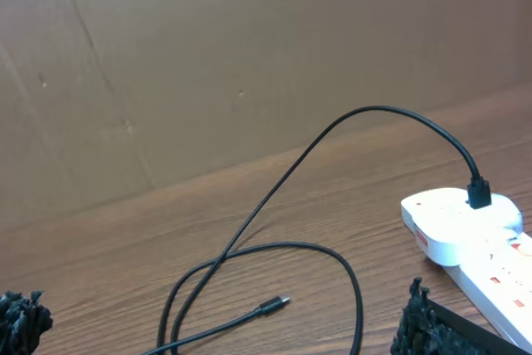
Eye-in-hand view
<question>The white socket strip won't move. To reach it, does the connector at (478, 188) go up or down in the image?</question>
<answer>down</answer>
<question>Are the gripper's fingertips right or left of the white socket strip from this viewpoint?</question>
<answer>left</answer>
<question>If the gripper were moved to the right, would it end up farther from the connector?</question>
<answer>No.</answer>
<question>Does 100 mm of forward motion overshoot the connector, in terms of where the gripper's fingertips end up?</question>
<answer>No.</answer>
